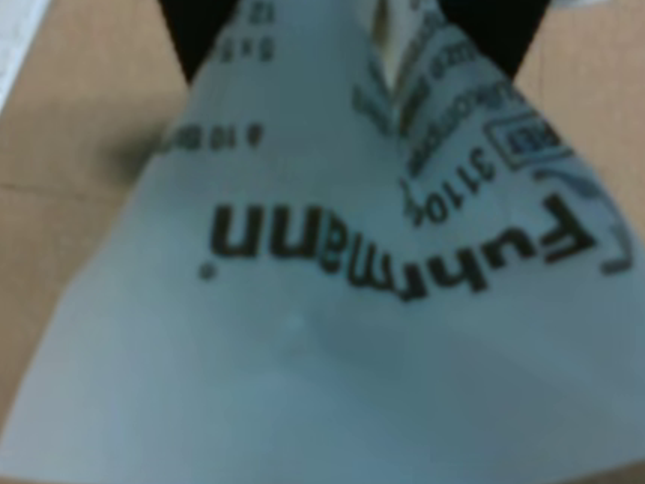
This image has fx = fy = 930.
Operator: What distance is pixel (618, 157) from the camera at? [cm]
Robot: 12.9 cm
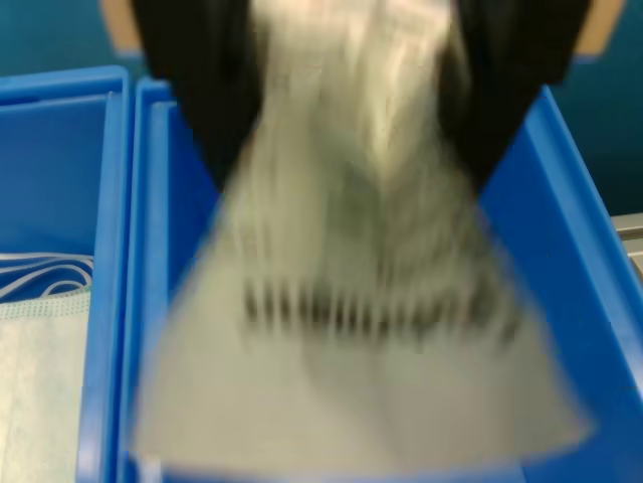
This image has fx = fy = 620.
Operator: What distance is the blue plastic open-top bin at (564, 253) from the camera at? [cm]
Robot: 20.7 cm
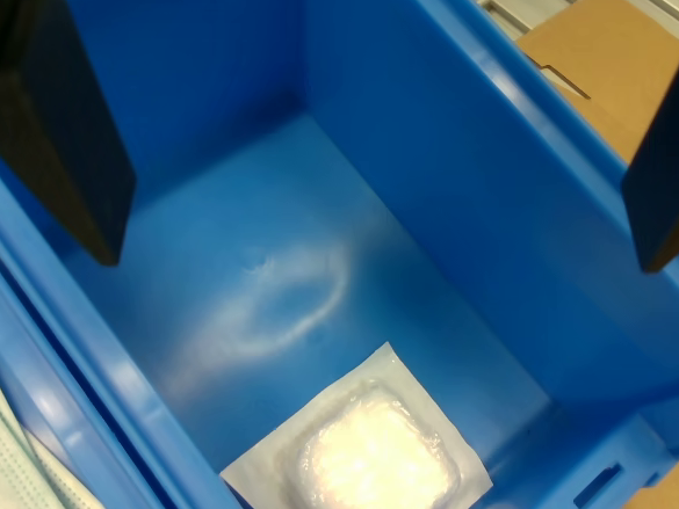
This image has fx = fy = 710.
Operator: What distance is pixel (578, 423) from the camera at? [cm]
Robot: 28.3 cm
